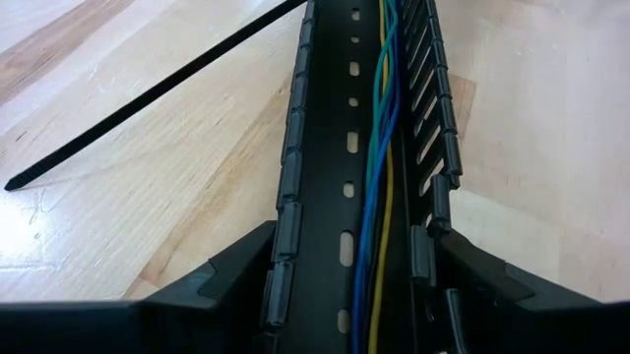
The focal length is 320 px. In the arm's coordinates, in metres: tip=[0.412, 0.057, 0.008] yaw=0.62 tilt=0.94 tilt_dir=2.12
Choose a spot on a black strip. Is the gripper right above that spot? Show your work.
Black strip: pixel (42, 166)
Going straight down, the gripper lands at: (345, 239)
Gap right in the picture ≈ -0.121 m
Gap up in the picture ≈ 0.031 m
Picture right, in the arm's axes = (cos(yaw), sin(yaw)) = (cos(0.62), sin(0.62)) = (0.814, 0.581)
Picture up, in the arm's axes = (-sin(yaw), cos(yaw)) = (-0.581, 0.814)
Move = gap right · picture right + gap up · picture up = -0.121 · (0.814, 0.581) + 0.031 · (-0.581, 0.814) = (-0.117, -0.045) m
Goal = tip + move = (0.412, 0.057) + (-0.117, -0.045) = (0.295, 0.012) m
Distance to move = √((-0.117)² + (-0.045)²) = 0.125 m
Lined up (within 0.02 m)? 0.125 ≥ 0.02, so no
